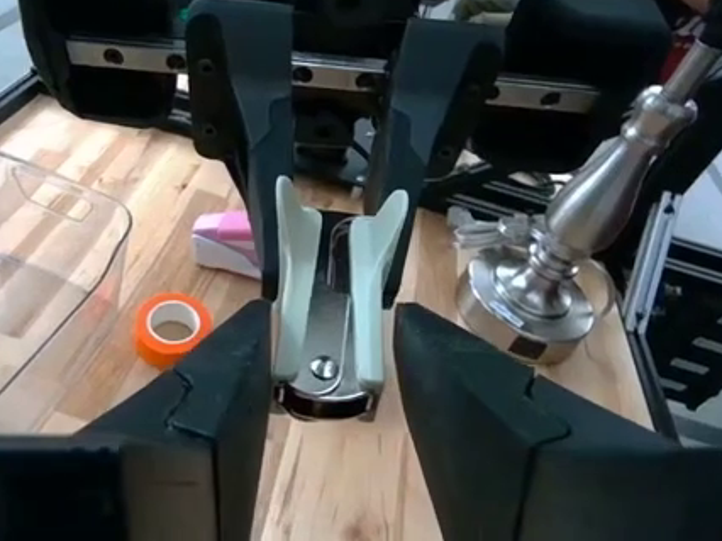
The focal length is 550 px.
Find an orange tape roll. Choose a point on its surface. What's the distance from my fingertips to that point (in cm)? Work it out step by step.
Where the fingertips would meet: pixel (335, 336), depth ~ 11.0 cm
Orange tape roll: pixel (173, 323), depth ~ 45.3 cm
Ahead = object depth - fingertip depth = 45.3 - 11.0 = 34.3 cm
Right of the fingertips ~ -10.2 cm
Down from the fingertips ~ 4.9 cm
Straight-line distance = sqrt(ahead**2 + right**2 + down**2) = sqrt(34.3**2 + (-10.2)**2 + 4.9**2) = 36.1 cm
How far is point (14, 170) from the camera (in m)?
0.58
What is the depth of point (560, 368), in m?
0.52
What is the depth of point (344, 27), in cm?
17.2
